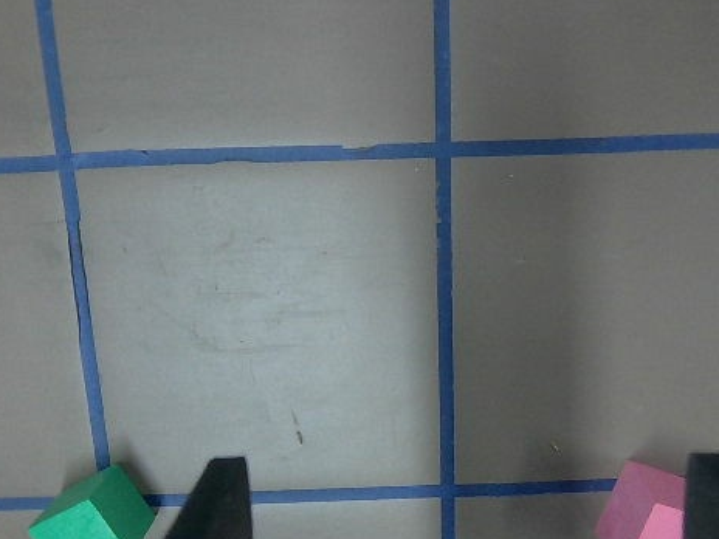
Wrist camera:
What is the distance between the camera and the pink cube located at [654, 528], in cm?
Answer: About 43.6 cm.
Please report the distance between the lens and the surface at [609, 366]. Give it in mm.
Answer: About 478 mm.
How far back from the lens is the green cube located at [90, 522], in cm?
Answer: About 46.9 cm.
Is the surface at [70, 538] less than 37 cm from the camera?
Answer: No.
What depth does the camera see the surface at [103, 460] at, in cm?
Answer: About 51.1 cm.
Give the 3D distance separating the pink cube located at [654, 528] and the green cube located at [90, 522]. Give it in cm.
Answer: About 35.7 cm.
